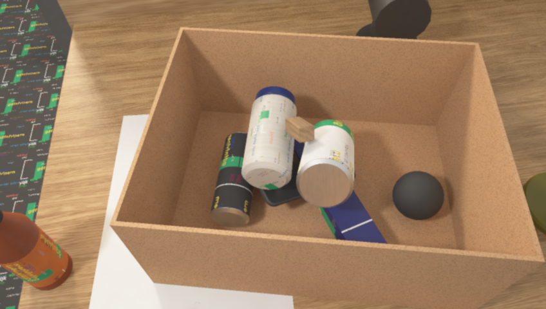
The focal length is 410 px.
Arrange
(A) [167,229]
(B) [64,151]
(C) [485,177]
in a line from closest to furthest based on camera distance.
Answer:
(A) [167,229], (C) [485,177], (B) [64,151]

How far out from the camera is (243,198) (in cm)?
54.0

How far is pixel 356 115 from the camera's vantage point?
66.6cm

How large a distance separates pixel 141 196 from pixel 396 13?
0.478 meters

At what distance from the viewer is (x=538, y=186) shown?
58.9 cm

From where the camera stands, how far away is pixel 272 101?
1.790 ft

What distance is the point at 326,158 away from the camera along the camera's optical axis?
0.454m

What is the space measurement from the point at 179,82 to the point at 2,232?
27.5 cm

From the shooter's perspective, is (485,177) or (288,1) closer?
(485,177)

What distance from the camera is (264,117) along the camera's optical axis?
0.531m

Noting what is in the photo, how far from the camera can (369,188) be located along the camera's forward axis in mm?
601

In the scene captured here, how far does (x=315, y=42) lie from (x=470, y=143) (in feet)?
0.797

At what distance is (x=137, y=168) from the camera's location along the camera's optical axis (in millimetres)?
434

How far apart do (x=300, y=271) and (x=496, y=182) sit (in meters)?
0.239

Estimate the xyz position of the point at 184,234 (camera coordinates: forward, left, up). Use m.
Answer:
(0.389, 0.085, -0.077)

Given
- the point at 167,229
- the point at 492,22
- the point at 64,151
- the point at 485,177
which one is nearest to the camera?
the point at 167,229

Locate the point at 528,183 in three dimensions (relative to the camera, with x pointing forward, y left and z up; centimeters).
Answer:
(59.2, -37.2, -4.3)

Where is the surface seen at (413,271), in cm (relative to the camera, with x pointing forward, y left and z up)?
(40.9, -14.1, -11.8)

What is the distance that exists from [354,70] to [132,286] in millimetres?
422

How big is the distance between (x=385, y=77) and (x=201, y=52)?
270 mm

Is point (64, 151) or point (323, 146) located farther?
point (64, 151)

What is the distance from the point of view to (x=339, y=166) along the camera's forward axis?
45.1 centimetres
